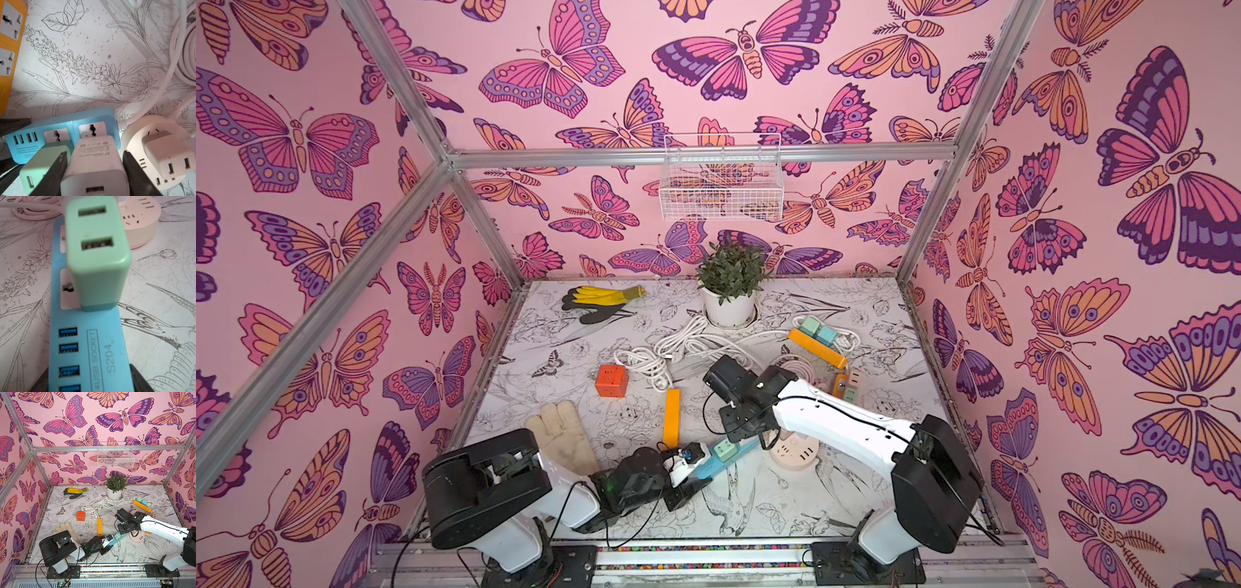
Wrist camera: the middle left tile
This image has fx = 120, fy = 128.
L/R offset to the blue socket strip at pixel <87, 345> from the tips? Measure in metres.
0.003 metres left.
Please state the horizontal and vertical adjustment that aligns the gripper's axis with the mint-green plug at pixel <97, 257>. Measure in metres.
0.002 metres right, then 0.081 metres up.
